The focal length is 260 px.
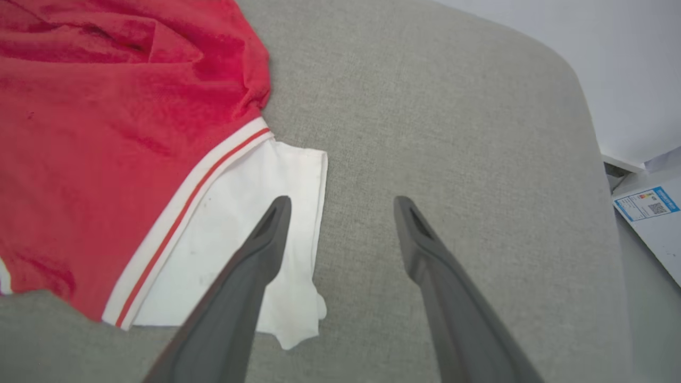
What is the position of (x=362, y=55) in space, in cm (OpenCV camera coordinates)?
(2.3, -13.3, 25.8)

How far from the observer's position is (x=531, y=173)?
239 mm

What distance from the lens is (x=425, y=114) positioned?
0.795 ft

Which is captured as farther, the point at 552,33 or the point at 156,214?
the point at 552,33

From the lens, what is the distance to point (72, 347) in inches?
5.76

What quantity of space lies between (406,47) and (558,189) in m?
0.21

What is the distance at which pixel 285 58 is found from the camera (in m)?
0.24

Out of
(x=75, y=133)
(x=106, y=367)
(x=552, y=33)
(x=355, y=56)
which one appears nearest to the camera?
(x=106, y=367)

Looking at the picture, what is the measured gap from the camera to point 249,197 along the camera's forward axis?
0.18m

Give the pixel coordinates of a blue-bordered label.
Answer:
(649,205)

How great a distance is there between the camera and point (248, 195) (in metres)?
0.18

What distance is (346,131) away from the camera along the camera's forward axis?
22.0 cm

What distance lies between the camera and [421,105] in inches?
9.67

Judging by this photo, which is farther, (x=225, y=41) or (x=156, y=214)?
(x=225, y=41)

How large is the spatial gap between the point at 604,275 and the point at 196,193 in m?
0.34

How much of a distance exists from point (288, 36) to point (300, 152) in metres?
0.13

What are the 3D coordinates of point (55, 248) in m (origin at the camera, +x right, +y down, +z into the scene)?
(-0.181, 0.038, 0.156)

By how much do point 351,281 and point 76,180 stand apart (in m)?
0.20
